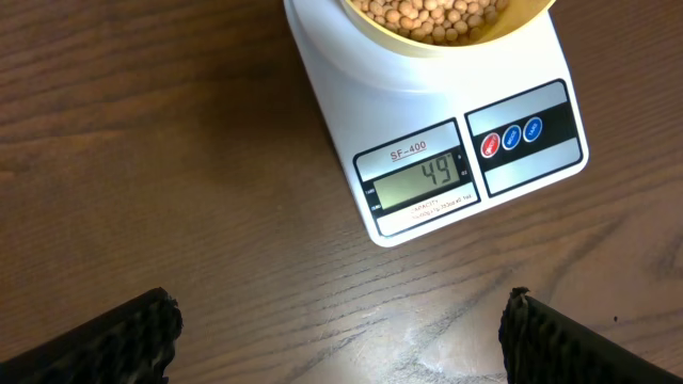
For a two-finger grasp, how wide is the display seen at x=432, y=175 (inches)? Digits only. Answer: 0.7
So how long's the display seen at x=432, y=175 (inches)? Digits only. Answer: 2.0
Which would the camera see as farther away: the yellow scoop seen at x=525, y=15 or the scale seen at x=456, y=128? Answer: scale
